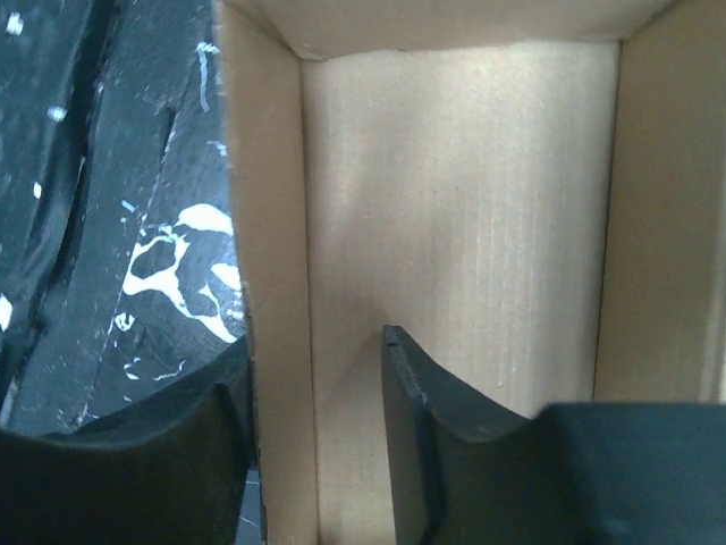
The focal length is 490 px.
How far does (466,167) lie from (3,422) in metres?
0.20

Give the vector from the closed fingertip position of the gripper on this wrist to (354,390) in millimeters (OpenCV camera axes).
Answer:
(9, 19, 12)

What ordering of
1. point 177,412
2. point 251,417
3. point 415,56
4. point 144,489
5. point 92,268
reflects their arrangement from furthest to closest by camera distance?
point 92,268
point 415,56
point 251,417
point 177,412
point 144,489

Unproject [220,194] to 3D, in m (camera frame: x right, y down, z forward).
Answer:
(-0.046, -0.025, 0.157)

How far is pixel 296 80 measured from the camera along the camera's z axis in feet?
0.47

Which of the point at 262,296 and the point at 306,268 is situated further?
the point at 306,268

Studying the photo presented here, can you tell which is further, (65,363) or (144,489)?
(65,363)

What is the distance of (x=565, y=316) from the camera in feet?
0.50

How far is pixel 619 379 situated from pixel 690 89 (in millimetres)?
78

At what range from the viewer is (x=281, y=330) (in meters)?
0.14

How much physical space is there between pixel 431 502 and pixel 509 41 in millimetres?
124

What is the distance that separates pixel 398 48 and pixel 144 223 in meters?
0.10

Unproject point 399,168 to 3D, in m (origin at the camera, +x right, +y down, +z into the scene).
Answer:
(0.011, -0.031, 0.147)

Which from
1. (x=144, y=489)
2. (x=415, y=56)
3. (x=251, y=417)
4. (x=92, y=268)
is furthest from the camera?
(x=92, y=268)

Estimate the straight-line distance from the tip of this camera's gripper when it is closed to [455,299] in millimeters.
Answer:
42

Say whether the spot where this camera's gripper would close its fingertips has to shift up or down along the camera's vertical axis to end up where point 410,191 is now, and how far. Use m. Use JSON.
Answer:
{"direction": "up", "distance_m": 0.043}

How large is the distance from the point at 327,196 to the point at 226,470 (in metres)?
0.09

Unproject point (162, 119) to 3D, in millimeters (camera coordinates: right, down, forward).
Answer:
(-65, -49, 157)

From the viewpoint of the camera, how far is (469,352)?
0.16m

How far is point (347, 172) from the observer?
14.8cm

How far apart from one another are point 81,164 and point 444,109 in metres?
0.12

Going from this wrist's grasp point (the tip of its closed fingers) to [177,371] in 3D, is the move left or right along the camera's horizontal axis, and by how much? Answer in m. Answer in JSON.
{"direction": "left", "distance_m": 0.053}

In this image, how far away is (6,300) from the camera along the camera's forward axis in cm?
17.3

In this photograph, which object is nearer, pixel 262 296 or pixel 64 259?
pixel 262 296

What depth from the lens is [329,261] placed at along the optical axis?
0.15 meters

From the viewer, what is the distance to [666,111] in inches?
4.73

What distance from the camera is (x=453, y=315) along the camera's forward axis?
0.15 metres
